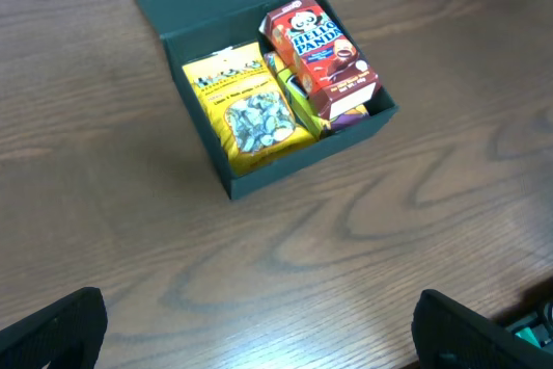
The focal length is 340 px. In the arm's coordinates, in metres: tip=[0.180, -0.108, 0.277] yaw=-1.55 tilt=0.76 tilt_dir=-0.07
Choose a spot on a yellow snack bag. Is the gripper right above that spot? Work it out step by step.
Yellow snack bag: pixel (259, 133)
Going straight down, the gripper lands at: (233, 296)
Offset right in the image ~ 0.024 m
Offset up in the image ~ 0.180 m
Image right, in the arm's axes = (cos(yaw), sin(yaw)) = (cos(-1.55), sin(-1.55)) = (0.021, -1.000)
Image up, in the arm's axes = (-sin(yaw), cos(yaw)) = (1.000, 0.021)
Move = offset right * image right + offset up * image up = 0.024 * (0.021, -1.000) + 0.180 * (1.000, 0.021) = (0.181, -0.020) m
New position = tip + move = (0.180, -0.108) + (0.181, -0.020) = (0.361, -0.128) m
Length of the move = sqrt(0.181**2 + (-0.020)**2) = 0.182 m
Lined up (within 0.02 m)? 0.182 >= 0.02, so no
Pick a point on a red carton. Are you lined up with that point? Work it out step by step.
Red carton: pixel (338, 77)
Going straight down, the gripper lands at: (233, 296)
Offset right in the image ~ 0.100 m
Offset up in the image ~ 0.217 m
Image right, in the arm's axes = (cos(yaw), sin(yaw)) = (cos(-1.55), sin(-1.55)) = (0.021, -1.000)
Image up, in the arm's axes = (-sin(yaw), cos(yaw)) = (1.000, 0.021)
Move = offset right * image right + offset up * image up = 0.100 * (0.021, -1.000) + 0.217 * (1.000, 0.021) = (0.219, -0.095) m
New position = tip + move = (0.180, -0.108) + (0.219, -0.095) = (0.399, -0.203) m
Length of the move = sqrt(0.219**2 + (-0.095)**2) = 0.239 m
Lined up (within 0.02 m)? 0.239 >= 0.02, so no
